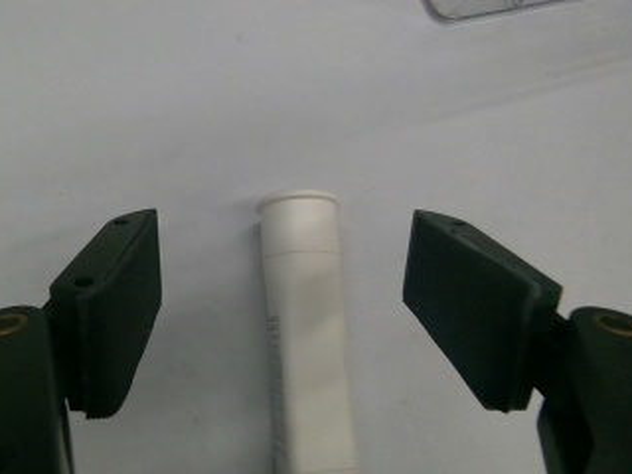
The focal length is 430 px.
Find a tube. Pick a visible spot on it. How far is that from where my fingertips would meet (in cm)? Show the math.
Where the fingertips would meet: pixel (293, 265), depth ≈ 11.4 cm
Tube: pixel (307, 326), depth ≈ 12.8 cm
Ahead = object depth - fingertip depth = 12.8 - 11.4 = 1.4 cm
Right of the fingertips ≈ 0.5 cm
Down from the fingertips ≈ 1.9 cm
Straight-line distance = √(ahead² + right² + down²) = √(1.4² + 0.5² + 1.9²) = 2.4 cm
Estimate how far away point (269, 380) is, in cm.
13.6
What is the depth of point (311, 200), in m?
0.130
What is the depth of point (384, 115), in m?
0.171
